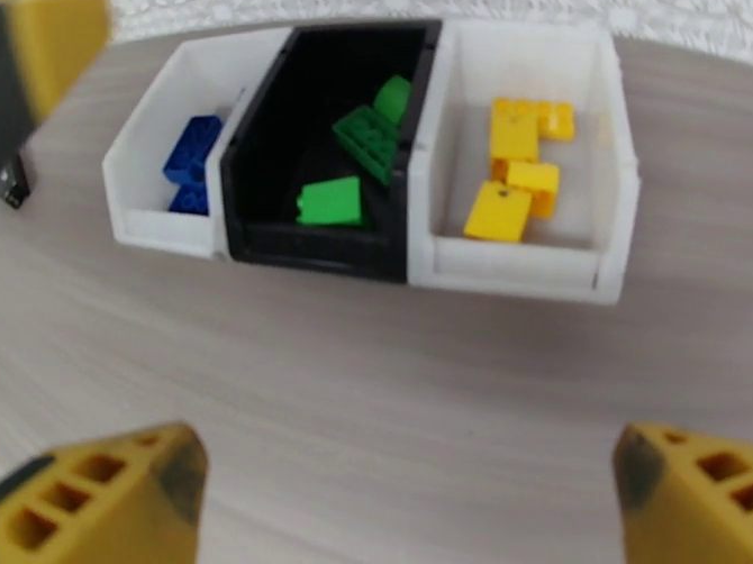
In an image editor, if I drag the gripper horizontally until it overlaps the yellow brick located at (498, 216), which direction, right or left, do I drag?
Right
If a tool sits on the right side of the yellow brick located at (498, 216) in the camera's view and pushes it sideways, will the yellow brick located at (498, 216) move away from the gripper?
No
